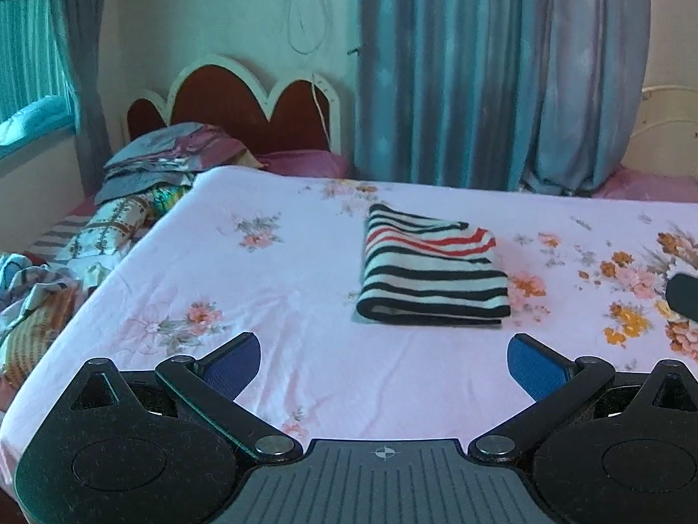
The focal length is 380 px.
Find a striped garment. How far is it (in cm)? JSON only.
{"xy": [431, 273], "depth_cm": 57.0}
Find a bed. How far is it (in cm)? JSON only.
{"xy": [305, 250], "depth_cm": 67.5}
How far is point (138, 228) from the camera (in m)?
1.270
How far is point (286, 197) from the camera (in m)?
0.834
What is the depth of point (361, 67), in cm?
167.2
